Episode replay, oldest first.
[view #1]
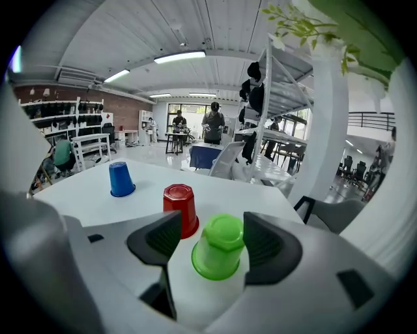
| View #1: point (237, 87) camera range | 3.24 m |
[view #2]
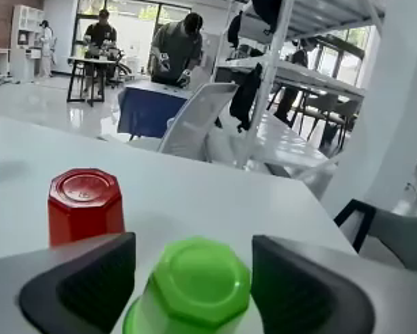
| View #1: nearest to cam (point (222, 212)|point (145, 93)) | point (222, 212) |
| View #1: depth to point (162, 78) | 2.86 m |
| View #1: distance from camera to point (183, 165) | 2.57 m |
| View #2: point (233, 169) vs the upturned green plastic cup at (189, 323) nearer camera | the upturned green plastic cup at (189, 323) |
